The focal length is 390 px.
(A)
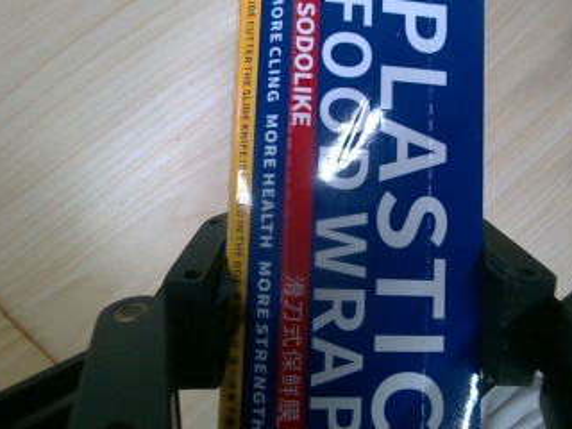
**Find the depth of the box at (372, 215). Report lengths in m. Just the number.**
0.081

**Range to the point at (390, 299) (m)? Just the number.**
0.080

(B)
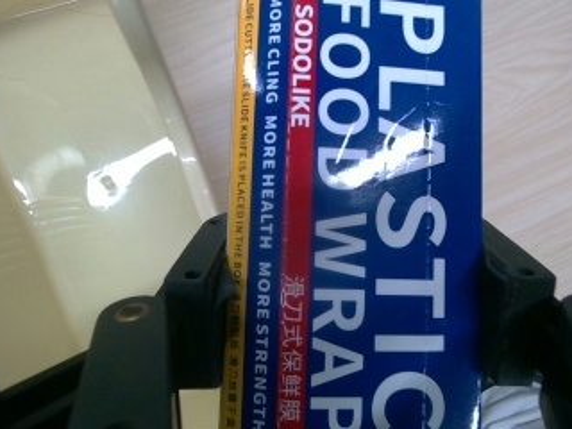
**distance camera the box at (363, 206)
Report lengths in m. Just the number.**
0.082

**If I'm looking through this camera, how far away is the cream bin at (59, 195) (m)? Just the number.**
0.312

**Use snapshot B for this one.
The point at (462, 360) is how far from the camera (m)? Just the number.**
0.079

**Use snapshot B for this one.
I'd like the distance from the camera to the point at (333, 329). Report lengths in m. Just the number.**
0.079

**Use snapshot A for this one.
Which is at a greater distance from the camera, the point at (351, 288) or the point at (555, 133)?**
point at (555, 133)

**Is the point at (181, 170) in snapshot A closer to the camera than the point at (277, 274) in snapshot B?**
No.

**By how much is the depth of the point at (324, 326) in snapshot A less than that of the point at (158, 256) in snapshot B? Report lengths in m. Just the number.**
0.245

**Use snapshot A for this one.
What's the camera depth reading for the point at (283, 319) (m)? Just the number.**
0.079

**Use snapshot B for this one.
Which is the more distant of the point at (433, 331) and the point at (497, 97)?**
point at (497, 97)

